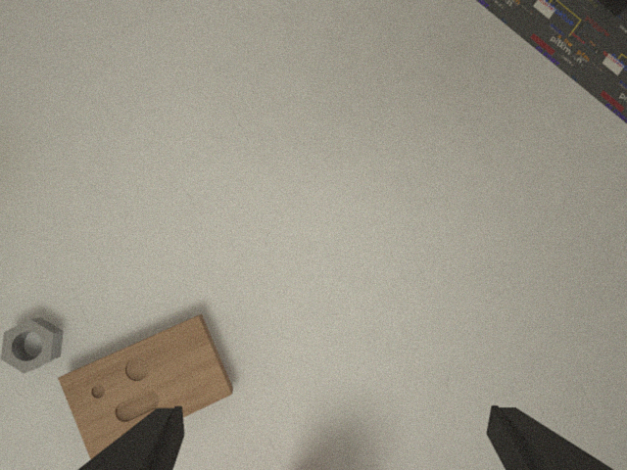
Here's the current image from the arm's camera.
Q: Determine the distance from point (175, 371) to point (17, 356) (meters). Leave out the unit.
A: 0.11
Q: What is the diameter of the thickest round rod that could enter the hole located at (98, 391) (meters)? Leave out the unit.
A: 0.01
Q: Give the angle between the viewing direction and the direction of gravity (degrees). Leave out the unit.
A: 10
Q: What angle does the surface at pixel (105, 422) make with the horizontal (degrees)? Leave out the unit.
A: 0
